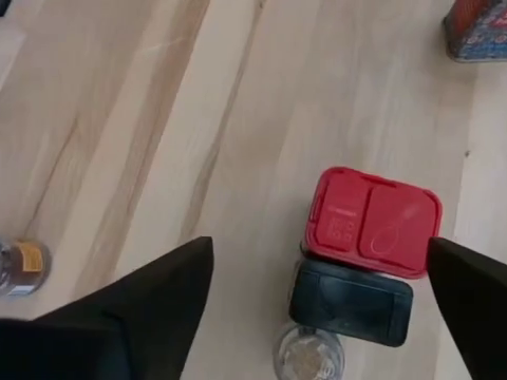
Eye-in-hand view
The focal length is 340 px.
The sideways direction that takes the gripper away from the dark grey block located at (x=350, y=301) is left.
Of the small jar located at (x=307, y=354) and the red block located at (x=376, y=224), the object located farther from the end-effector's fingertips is the small jar.
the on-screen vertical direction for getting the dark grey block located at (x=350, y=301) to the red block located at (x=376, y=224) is up
